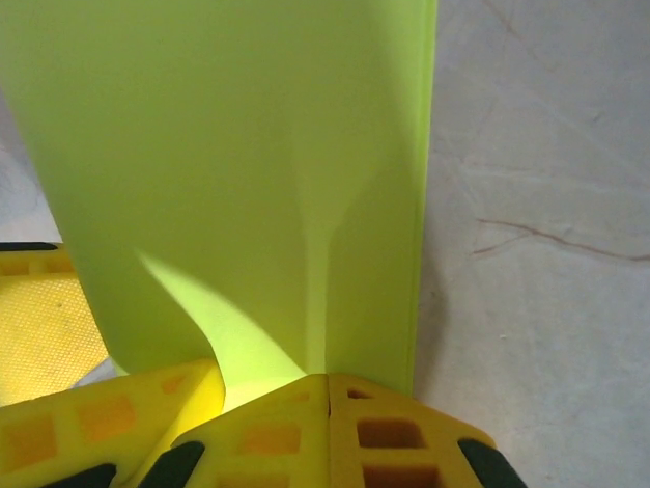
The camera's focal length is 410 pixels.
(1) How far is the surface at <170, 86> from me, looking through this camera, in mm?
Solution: 75 millimetres
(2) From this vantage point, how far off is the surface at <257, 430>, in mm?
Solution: 70 millimetres
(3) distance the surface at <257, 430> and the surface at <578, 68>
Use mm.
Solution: 70 millimetres
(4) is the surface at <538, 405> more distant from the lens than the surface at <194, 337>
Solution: no
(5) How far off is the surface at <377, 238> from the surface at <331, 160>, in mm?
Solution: 15 millimetres
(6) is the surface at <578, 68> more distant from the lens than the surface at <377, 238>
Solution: no
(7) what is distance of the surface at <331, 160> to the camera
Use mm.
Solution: 65 millimetres
